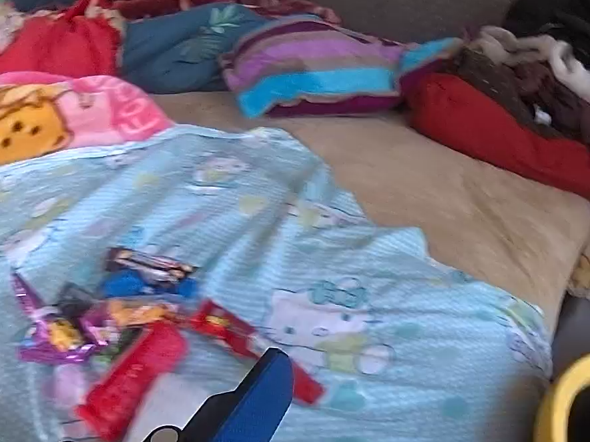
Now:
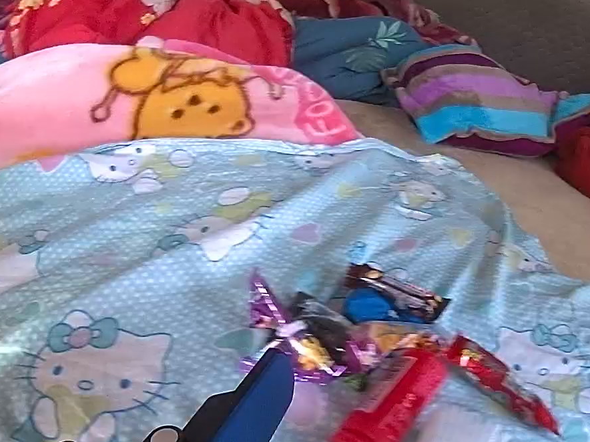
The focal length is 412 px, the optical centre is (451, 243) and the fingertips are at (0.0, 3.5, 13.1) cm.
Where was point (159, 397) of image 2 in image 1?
out of view
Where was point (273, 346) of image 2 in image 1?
[33, 333]
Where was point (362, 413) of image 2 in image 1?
[99, 387]
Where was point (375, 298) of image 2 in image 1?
[129, 277]
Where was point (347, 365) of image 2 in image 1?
[92, 343]
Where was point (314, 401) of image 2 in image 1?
[75, 380]
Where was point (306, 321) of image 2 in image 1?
[62, 307]
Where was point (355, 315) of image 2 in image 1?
[110, 295]
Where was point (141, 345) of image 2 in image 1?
out of view
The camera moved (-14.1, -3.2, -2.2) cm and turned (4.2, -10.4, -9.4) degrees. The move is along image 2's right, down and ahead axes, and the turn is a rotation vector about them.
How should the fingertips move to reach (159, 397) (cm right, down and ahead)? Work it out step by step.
In image 1: out of view, so can't triangulate
Estimated depth ≈ 17.8 cm
Right of the camera ≈ -16.6 cm
Down from the camera ≈ 8.7 cm
Offset = (right, down, depth) − fingertips = (-16.6, 8.7, 17.8) − (0.0, 3.5, 13.1) = (-16.6, 5.2, 4.7) cm
Between the fingers? no
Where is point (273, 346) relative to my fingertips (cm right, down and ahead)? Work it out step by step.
In image 1: (33, 333)
Lens distortion: too large to triangulate
Estimated depth ≈ 21.8 cm
Right of the camera ≈ -10.3 cm
Down from the camera ≈ 6.0 cm
Offset = (right, down, depth) − fingertips = (-10.3, 6.0, 21.8) − (0.0, 3.5, 13.1) = (-10.3, 2.5, 8.7) cm
Between the fingers? no
